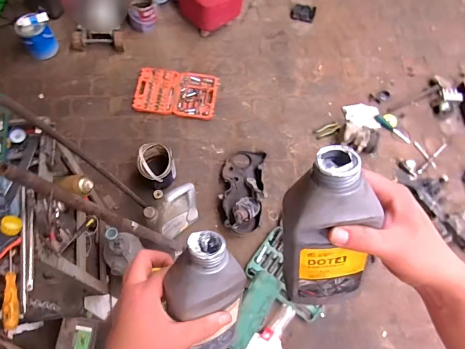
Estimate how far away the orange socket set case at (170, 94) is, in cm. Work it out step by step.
Opposite edges: (135, 88), (216, 98)
True size ≈ 38.1 cm
Size in the image = √((216 − 135)² + (98 − 88)²) = 82 px
Focal length ≈ 360 px
Distance = focal length × true size / size in the image = 360 × 38.1 / 82 = 167.3 cm
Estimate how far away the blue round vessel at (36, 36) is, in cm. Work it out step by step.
Opposite edges: (27, 13), (46, 59)
True size ≈ 23.2 cm
Size in the image = √((46 − 27)² + (59 − 13)²) = 50 px
Distance = focal length × true size / size in the image = 360 × 23.2 / 50 = 167.0 cm
